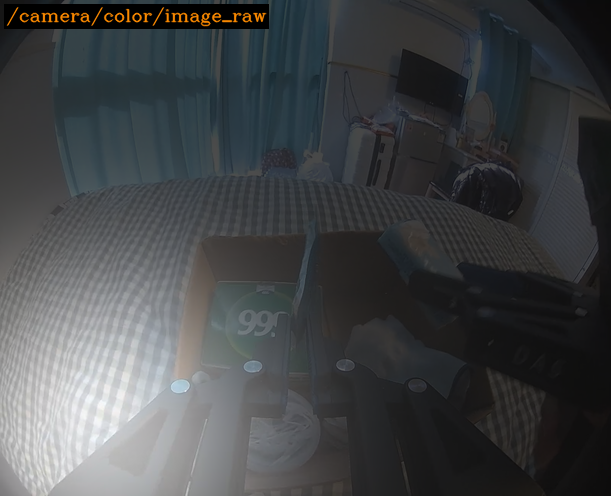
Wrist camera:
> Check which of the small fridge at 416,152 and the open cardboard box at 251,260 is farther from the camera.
The small fridge is the farther one.
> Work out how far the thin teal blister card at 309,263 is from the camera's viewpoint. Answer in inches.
Maybe 4.6 in.
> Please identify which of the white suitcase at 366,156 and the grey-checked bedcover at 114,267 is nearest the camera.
The closer one is the grey-checked bedcover.
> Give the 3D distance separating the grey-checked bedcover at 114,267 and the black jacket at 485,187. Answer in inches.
I get 59.0 in.
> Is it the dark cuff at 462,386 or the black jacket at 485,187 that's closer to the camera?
The dark cuff is nearer the lens.
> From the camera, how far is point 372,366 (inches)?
Looks like 7.1 in.
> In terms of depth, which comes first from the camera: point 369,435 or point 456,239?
The closer one is point 369,435.
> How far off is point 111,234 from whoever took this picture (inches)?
Its depth is about 12.7 in.
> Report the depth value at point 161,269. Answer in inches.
11.2 in.
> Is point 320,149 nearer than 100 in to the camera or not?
Yes
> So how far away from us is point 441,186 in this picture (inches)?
Roughly 51.7 in.
